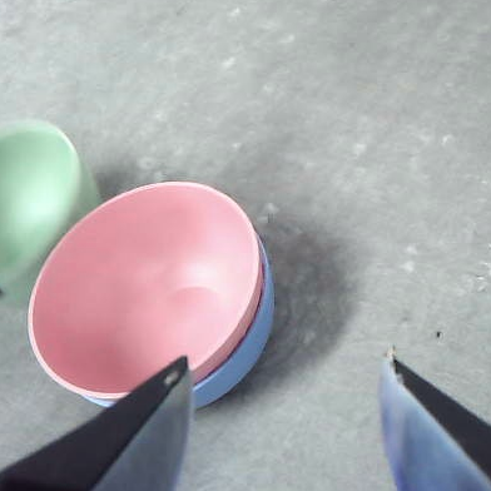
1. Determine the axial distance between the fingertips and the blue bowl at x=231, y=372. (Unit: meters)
0.174 meters
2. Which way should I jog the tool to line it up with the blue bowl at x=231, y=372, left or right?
left
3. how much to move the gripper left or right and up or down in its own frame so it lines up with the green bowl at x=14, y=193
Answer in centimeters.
23.8 centimeters left, then 5.2 centimeters down
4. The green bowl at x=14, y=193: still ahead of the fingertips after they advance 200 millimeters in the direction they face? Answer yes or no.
yes
